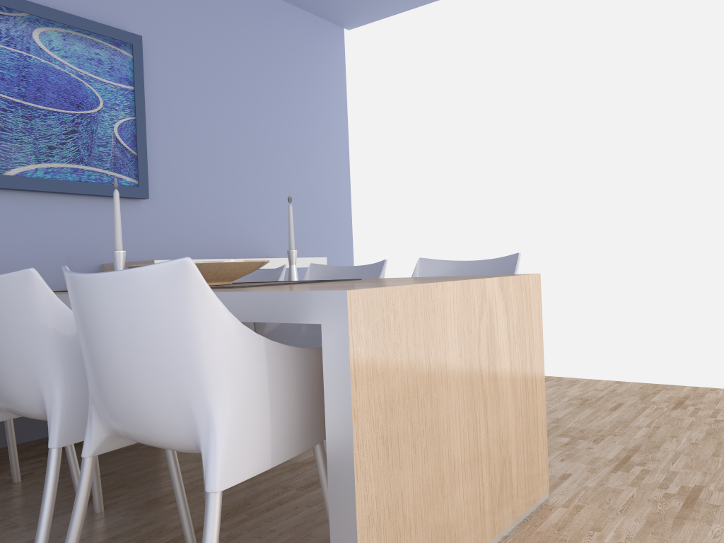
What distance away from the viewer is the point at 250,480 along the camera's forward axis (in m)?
2.29

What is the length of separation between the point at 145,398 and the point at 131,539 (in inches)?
34.0

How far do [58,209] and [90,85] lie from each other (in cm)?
67

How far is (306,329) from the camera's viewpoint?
2.85 metres

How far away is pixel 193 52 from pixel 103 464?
8.14 ft

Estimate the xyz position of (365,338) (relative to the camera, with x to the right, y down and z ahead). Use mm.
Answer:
(8, 133, 1250)

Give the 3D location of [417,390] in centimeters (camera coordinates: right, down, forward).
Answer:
(12, 27, 140)

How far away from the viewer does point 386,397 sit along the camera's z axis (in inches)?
51.2

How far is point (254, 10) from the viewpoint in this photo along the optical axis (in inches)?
168

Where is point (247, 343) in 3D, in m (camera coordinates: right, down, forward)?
(-0.22, 0.14, 1.21)

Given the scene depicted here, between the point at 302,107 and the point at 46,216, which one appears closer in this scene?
the point at 46,216

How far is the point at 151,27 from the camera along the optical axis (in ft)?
11.8

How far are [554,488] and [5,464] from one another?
2.20m

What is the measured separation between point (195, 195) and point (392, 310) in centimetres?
277

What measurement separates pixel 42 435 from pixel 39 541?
1.81 m

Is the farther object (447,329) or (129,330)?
(447,329)

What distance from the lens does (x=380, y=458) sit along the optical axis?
1278mm

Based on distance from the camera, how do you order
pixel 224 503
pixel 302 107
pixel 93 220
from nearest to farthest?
1. pixel 224 503
2. pixel 93 220
3. pixel 302 107

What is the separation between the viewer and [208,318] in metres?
1.14

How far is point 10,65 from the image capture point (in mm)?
2907

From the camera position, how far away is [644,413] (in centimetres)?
304

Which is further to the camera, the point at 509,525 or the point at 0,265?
the point at 0,265

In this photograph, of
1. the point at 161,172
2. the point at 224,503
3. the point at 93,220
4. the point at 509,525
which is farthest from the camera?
the point at 161,172
